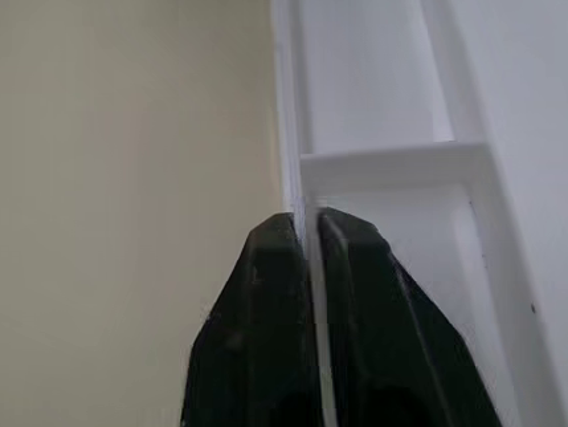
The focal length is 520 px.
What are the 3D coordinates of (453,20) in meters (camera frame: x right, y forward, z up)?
(0.040, 0.121, 0.045)

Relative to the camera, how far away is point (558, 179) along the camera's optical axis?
0.103 m

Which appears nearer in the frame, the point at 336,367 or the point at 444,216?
the point at 336,367

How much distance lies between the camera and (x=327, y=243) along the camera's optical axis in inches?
3.34

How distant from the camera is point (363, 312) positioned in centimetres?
7.0

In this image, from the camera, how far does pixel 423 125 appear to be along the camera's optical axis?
0.110 metres

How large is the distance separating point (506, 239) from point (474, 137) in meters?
0.022

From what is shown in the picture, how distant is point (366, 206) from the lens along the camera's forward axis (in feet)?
0.346

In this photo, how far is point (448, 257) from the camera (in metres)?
0.100

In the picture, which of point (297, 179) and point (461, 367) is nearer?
point (461, 367)

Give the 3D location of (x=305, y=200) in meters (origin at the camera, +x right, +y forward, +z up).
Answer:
(0.004, 0.104, 0.003)

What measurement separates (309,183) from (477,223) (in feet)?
0.109

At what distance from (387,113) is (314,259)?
4.1cm

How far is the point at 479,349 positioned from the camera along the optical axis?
0.093 metres

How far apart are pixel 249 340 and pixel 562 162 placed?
2.94 inches

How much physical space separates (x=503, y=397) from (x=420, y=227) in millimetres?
32

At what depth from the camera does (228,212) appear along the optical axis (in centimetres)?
11.2

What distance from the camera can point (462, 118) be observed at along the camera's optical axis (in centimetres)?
11.0

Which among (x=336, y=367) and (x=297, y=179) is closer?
(x=336, y=367)

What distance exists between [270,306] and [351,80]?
0.064 metres

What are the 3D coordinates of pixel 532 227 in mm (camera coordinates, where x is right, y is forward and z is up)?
(47, 100, -2)
